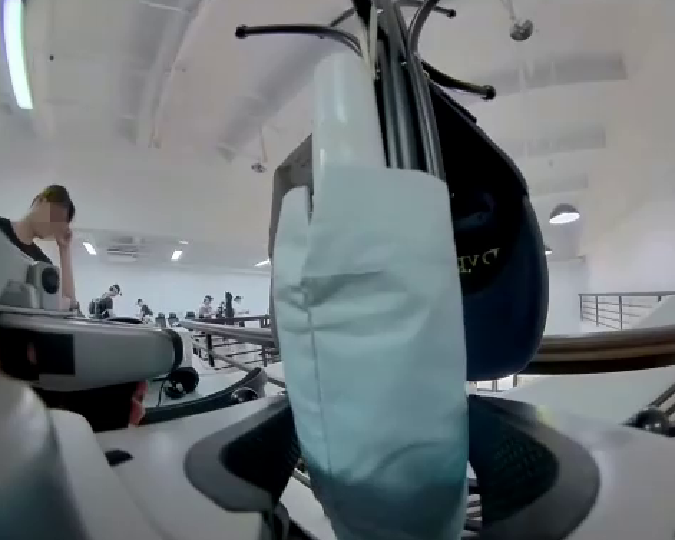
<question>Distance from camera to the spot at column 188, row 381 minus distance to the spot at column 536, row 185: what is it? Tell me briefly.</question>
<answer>Approximately -2.30m.</answer>
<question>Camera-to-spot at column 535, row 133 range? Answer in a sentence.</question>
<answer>It's about 2.23m away.</answer>
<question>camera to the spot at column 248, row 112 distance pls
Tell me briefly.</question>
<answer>2.55m, roughly.</answer>
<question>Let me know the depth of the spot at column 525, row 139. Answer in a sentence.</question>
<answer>I'd estimate 2.40m.</answer>
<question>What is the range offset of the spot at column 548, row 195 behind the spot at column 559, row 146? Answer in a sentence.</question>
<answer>That's about 1.03m.</answer>
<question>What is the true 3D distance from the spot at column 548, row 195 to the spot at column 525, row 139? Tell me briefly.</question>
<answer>Approximately 1.81m.</answer>
